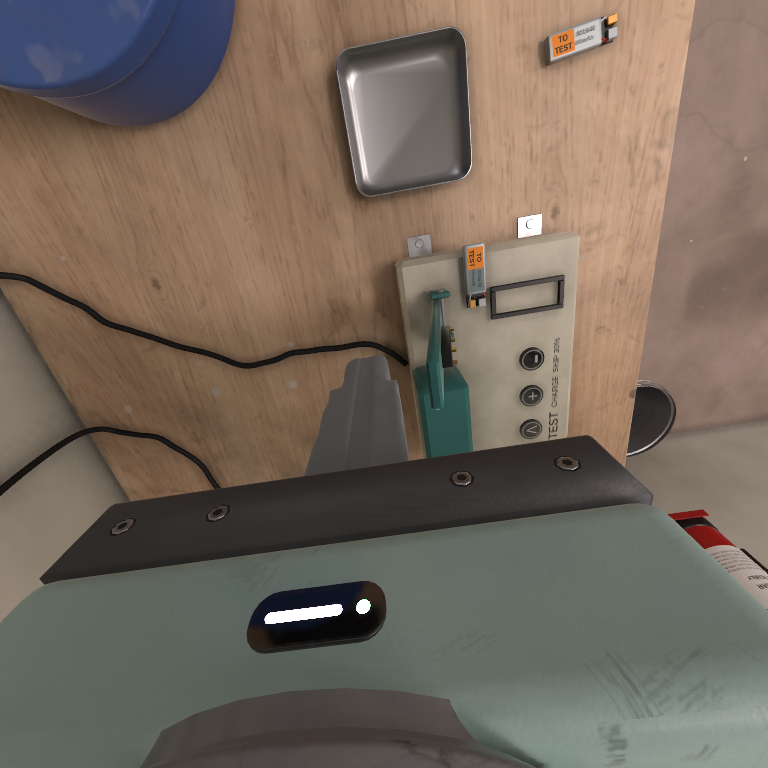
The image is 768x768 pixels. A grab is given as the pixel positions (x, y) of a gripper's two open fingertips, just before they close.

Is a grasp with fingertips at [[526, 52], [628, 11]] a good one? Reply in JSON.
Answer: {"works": true}

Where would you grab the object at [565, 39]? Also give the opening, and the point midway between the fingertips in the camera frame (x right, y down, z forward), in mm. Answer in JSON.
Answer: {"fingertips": [[576, 7], [579, 74]], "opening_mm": 39, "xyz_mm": [146, -257, 254]}

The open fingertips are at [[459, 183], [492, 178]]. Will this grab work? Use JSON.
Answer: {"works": false, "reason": "finger_hits_object"}

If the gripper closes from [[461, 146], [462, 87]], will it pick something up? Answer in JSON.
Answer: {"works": false, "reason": "too_narrow"}

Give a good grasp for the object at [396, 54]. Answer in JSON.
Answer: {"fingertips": [[443, 116], [479, 109]]}

